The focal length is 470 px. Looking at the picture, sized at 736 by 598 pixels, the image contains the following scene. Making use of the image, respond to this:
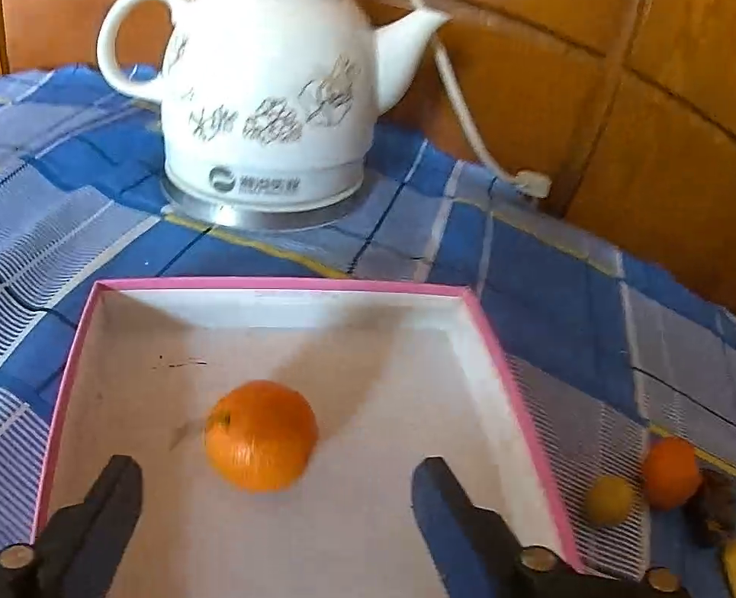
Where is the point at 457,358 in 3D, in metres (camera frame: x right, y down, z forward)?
(0.048, 0.030, 0.244)

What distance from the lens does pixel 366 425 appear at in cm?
20.4

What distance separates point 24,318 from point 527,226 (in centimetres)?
37.8

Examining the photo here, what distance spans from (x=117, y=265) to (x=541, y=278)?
0.29 metres

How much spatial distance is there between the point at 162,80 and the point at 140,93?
2.7 centimetres

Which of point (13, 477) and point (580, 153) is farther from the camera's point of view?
point (580, 153)

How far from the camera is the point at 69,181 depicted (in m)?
0.29

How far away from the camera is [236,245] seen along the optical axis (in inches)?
11.03

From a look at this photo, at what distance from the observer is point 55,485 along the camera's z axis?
0.13 meters

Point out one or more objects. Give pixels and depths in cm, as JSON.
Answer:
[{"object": "pink-rimmed tray", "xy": [280, 284], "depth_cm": 22.2}, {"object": "white electric kettle", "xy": [267, 92], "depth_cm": 24.3}, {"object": "orange", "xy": [261, 435], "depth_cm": 14.8}]

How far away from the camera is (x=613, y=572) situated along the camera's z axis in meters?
0.18

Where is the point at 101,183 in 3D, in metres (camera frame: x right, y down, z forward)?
(-0.190, -0.089, 0.296)

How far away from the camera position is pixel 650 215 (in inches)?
16.50

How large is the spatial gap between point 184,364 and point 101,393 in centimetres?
4.2

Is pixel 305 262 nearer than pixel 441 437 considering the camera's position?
No

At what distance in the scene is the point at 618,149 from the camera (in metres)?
0.40

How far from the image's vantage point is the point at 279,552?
152 mm

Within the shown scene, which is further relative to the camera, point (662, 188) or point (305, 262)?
point (662, 188)
